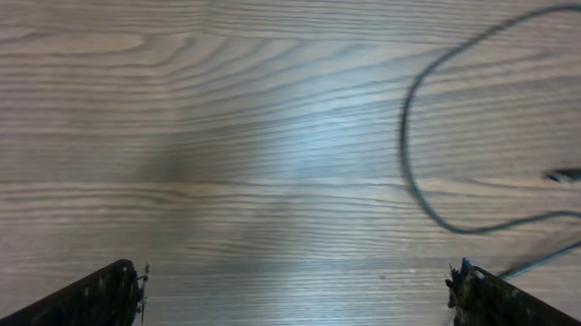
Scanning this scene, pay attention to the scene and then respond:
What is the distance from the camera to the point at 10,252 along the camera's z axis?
0.275 meters

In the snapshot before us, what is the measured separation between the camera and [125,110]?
0.277m

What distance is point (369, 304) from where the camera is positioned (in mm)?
294

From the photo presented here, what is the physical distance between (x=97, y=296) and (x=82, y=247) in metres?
0.239

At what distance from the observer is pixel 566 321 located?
0.061m

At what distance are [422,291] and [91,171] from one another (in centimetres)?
30.7

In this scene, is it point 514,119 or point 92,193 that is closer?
point 92,193

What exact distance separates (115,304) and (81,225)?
231 mm

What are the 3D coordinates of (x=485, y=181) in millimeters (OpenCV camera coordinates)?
(180, 17, 297)

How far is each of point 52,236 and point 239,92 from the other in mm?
195

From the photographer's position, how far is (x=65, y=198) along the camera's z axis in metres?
0.276

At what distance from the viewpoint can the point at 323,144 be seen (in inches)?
11.33

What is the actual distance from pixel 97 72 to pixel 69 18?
0.159 feet

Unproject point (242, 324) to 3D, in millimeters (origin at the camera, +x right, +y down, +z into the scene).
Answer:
(-41, 141, 287)

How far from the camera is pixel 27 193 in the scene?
0.901 feet

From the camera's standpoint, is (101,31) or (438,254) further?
(438,254)

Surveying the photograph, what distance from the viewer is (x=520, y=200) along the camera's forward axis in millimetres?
300

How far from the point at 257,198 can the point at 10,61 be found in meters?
0.228

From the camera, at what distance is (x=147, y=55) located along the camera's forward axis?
0.910ft

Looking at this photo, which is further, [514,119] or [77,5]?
[514,119]

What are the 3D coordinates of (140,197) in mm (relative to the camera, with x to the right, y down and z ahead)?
(-125, 29, 280)
